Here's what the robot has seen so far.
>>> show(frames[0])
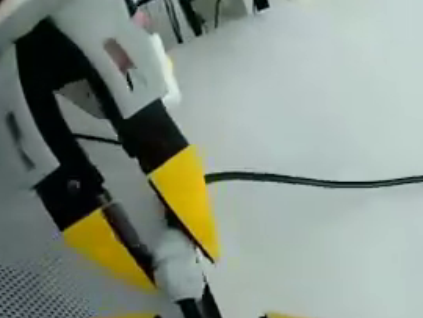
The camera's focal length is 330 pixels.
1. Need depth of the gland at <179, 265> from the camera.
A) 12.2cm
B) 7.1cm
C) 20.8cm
A) 12.2cm
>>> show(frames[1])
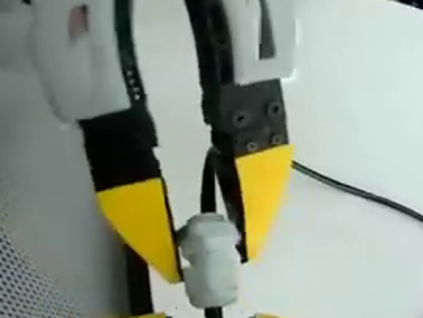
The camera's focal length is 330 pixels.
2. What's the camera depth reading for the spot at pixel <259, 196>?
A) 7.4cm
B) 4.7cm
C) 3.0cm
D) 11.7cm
D) 11.7cm
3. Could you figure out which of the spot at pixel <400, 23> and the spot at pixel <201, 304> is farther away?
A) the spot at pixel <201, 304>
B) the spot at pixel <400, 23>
B) the spot at pixel <400, 23>
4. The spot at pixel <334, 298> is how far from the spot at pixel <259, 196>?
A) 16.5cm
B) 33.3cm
A) 16.5cm
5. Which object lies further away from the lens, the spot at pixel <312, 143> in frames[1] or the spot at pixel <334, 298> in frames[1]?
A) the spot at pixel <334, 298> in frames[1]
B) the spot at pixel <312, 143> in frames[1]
B) the spot at pixel <312, 143> in frames[1]
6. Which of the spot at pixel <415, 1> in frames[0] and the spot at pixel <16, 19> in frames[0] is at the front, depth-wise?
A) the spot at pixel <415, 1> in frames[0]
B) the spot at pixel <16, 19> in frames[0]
B) the spot at pixel <16, 19> in frames[0]
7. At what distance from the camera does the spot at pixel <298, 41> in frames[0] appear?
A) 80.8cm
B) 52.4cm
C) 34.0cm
B) 52.4cm
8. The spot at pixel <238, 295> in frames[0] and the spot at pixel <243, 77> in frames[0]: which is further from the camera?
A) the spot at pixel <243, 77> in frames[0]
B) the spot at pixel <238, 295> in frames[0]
A) the spot at pixel <243, 77> in frames[0]
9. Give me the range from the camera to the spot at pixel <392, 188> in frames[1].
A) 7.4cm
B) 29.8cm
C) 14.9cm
B) 29.8cm
